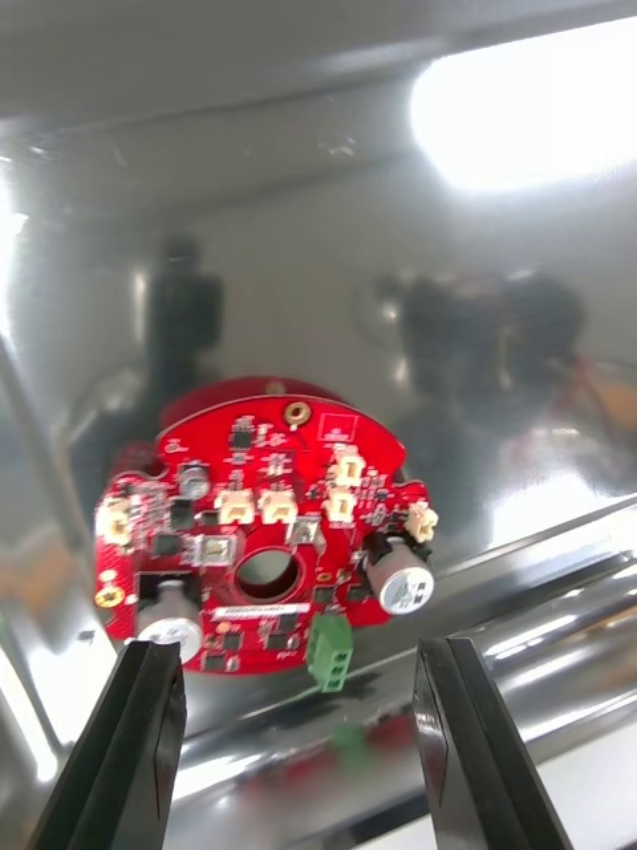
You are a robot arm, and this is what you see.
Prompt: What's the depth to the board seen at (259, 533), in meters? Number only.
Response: 0.139

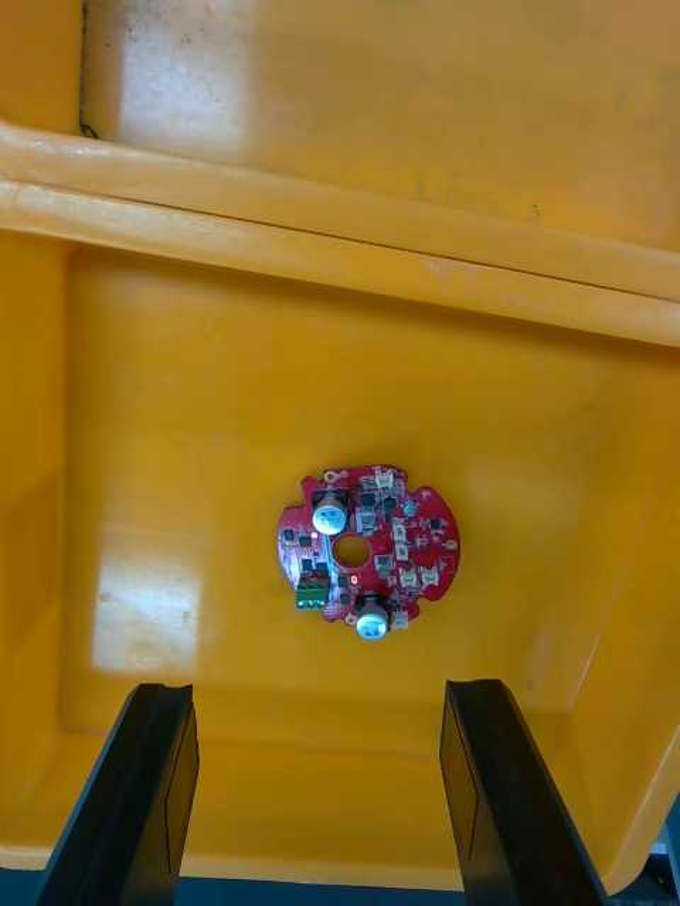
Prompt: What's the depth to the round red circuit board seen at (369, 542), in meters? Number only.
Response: 0.279

